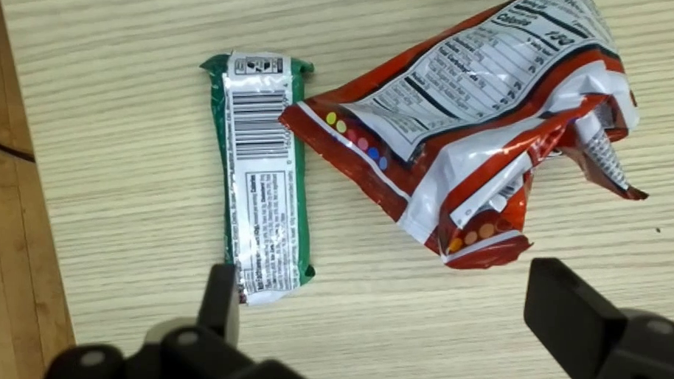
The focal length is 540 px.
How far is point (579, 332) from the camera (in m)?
0.131
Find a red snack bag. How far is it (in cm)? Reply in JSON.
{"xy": [467, 103], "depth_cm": 22.0}
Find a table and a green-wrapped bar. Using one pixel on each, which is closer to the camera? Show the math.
Table: at (144, 184), depth ≈ 28.5 cm
Green-wrapped bar: at (263, 177), depth ≈ 25.8 cm
Comparison: 25.8 < 28.5
Answer: green-wrapped bar
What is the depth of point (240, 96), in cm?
25.1
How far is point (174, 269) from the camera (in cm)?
29.5
